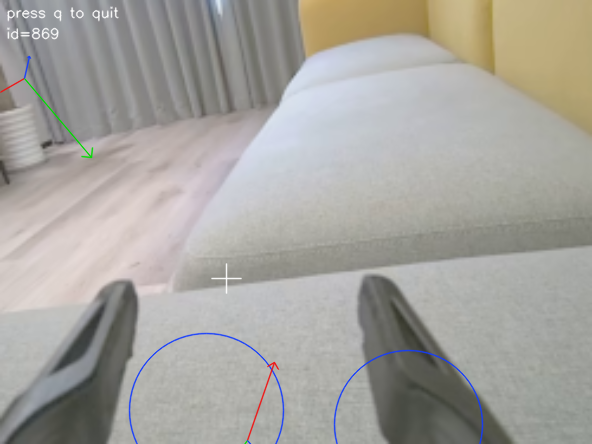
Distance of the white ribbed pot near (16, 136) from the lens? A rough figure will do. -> Around 3.1 meters.
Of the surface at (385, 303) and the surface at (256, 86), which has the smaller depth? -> The surface at (385, 303) is closest.
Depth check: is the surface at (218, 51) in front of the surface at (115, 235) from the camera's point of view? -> No.
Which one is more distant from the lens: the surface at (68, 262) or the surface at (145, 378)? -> The more distant is the surface at (68, 262).
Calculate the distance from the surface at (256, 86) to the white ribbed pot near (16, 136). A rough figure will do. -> About 1.5 meters.
